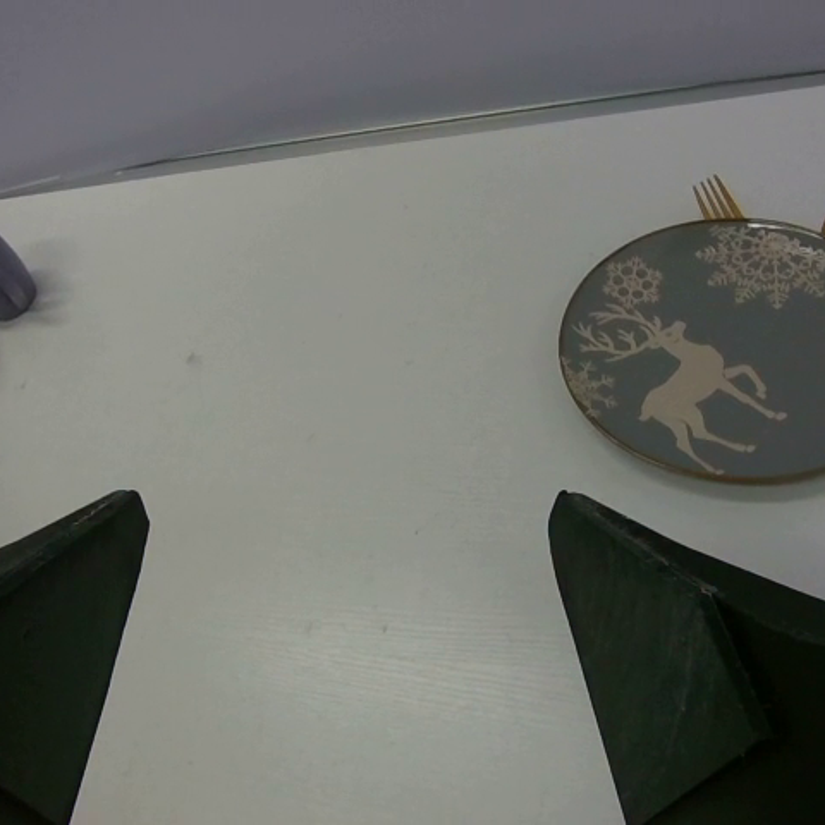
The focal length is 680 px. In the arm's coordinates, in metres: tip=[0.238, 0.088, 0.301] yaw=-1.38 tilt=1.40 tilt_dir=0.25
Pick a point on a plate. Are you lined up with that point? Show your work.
Plate: at (729, 348)
Going straight down, the gripper lands at: (505, 698)
Gap right in the image ~ 0.176 m
Gap up in the image ~ 0.214 m
Image right, in the arm's axes = (cos(yaw), sin(yaw)) = (cos(-1.38), sin(-1.38)) = (0.190, -0.982)
Image up, in the arm's axes = (-sin(yaw), cos(yaw)) = (0.982, 0.190)
Move = gap right * image right + gap up * image up = 0.176 * (0.190, -0.982) + 0.214 * (0.982, 0.190) = (0.244, -0.132) m
Target = tip + move = (0.238, 0.088) + (0.244, -0.132) = (0.482, -0.044) m
Distance to move = sqrt(0.244**2 + (-0.132)**2) = 0.277 m
Lined up (within 0.02 m)? 0.277 >= 0.02, so no
